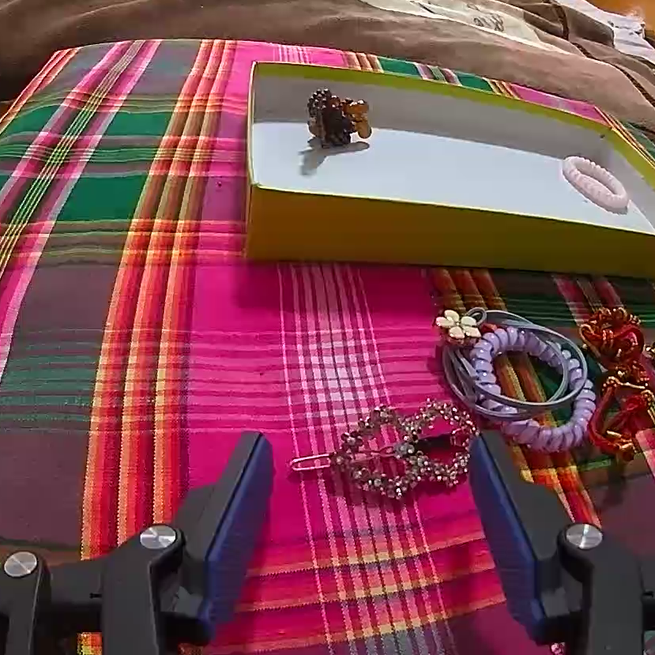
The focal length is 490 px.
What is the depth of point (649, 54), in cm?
128.7
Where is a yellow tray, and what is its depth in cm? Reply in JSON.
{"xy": [460, 239], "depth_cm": 20.1}
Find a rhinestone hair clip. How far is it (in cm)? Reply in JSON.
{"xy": [400, 461], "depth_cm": 14.1}
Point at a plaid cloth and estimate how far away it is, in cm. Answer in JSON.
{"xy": [65, 318], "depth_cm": 14.8}
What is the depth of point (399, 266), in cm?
20.7
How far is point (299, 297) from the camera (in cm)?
18.2
